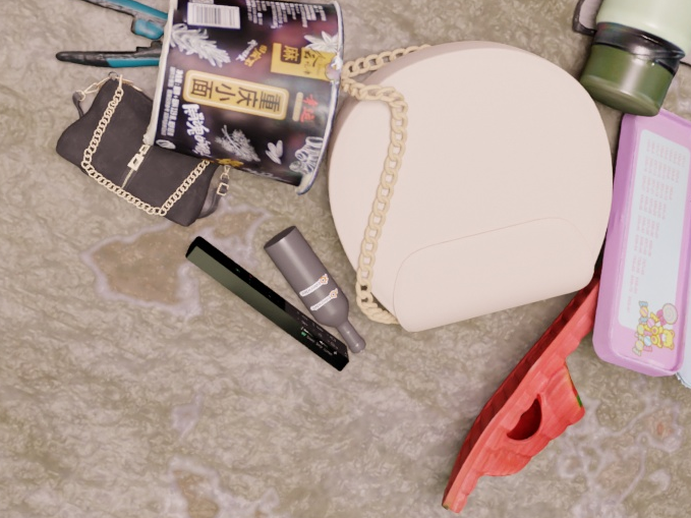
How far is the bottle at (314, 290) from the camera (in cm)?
73.2
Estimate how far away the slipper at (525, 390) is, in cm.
74.4
